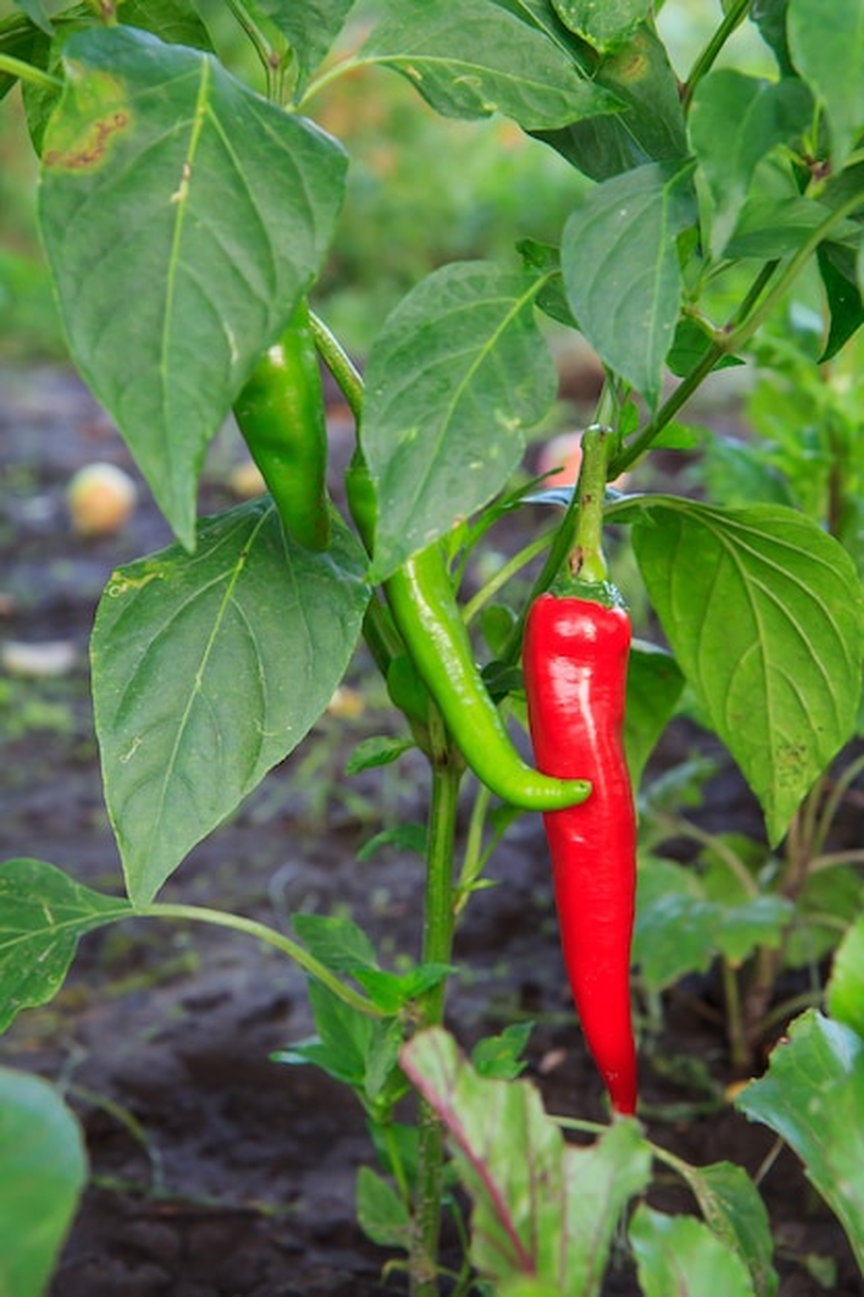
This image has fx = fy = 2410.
Tell me the distance from the camera to the green chili pepper near <450, 666>. Reply in plain English. -> The camera's distance to the green chili pepper near <450, 666> comes out to 58.0 cm.
What depth does the camera see the green leaf near <177, 239> at? Reply in plain English. -> Looking through the camera, the green leaf near <177, 239> is about 49.9 cm away.
Estimate the camera's range to the red chili pepper near <587, 827>. Reply in plain English. -> The z-distance from the camera to the red chili pepper near <587, 827> is 59.3 cm.
Is the point at <626, 311> farther from the camera than the plant stem near <266, 939>? True or false? -> false
Compare the depth of the pepper plant branch near <436, 1001> and the point at <193, 137>. Which is farther? Reply in plain English. -> As for the pepper plant branch near <436, 1001> and the point at <193, 137>, the farther away is the pepper plant branch near <436, 1001>.
